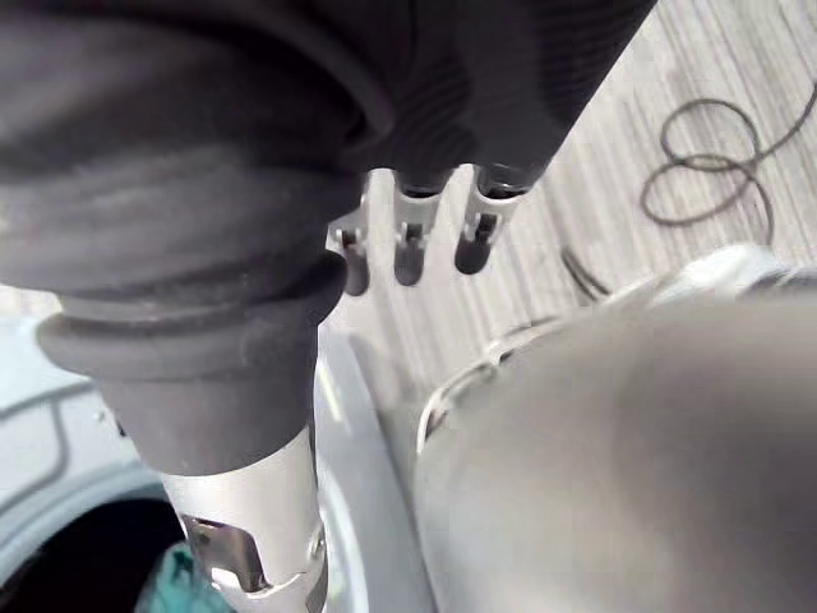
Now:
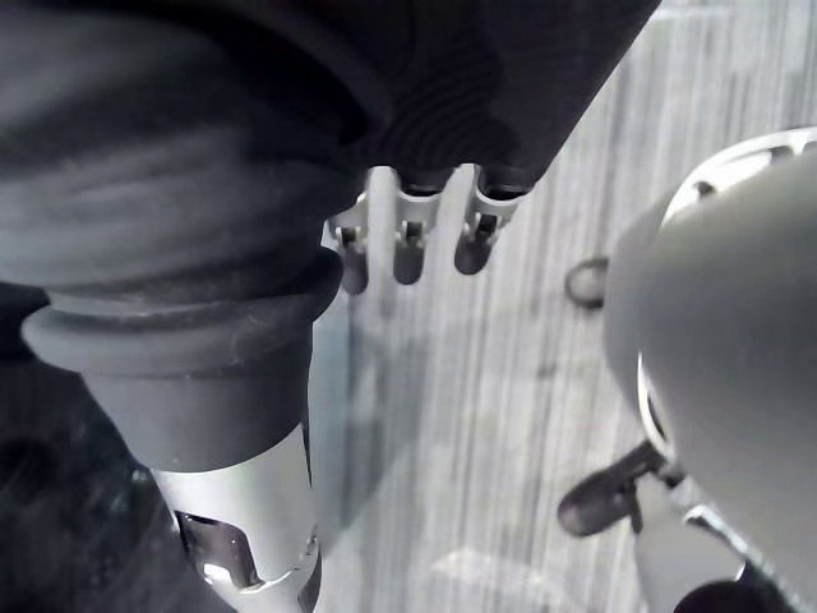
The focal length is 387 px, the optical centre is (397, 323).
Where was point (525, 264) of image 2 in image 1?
[506, 285]
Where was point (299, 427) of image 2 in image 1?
on the gripper
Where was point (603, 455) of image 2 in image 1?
hidden
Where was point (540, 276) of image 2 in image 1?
[525, 290]
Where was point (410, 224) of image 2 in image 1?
on the gripper
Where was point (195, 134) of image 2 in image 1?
on the gripper
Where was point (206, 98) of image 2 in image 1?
on the gripper
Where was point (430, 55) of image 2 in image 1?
on the gripper
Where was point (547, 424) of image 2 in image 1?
hidden
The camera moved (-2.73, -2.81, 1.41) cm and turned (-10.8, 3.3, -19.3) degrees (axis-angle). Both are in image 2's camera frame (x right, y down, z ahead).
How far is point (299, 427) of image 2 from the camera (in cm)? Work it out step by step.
In image 1: it moves with the camera, so can't triangulate
Estimated depth ~ 7.4 cm
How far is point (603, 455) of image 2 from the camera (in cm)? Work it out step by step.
In image 1: hidden, so can't triangulate
Estimated depth ~ 58.6 cm
